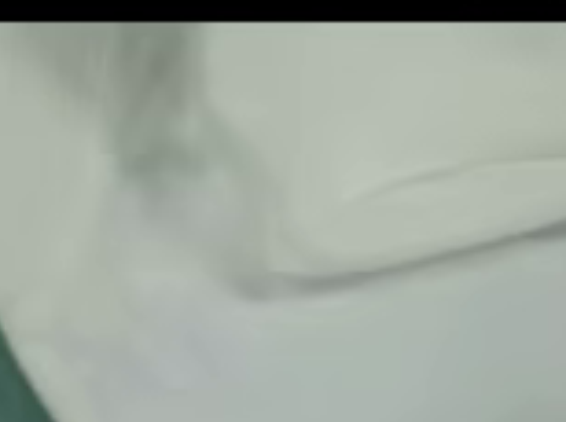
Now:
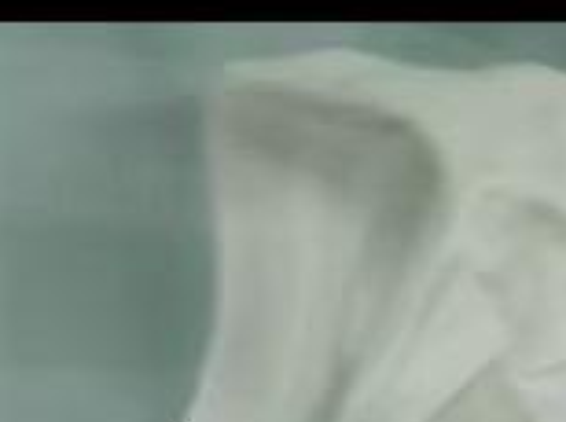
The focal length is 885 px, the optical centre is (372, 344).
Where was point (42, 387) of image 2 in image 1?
out of view
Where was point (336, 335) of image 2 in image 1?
out of view
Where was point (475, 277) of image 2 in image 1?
out of view
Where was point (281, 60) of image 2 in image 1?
out of view
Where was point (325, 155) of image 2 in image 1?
out of view
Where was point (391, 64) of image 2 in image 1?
out of view
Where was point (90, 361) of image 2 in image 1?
out of view
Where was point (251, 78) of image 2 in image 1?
out of view
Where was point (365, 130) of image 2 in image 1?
out of view
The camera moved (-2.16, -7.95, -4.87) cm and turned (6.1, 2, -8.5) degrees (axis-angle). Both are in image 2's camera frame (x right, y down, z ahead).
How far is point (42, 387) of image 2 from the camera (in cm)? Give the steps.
Same point in image 1: out of view, so can't triangulate
Estimated depth ≈ 21.5 cm
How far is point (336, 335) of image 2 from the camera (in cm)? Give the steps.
Same point in image 1: out of view, so can't triangulate
Estimated depth ≈ 24.6 cm
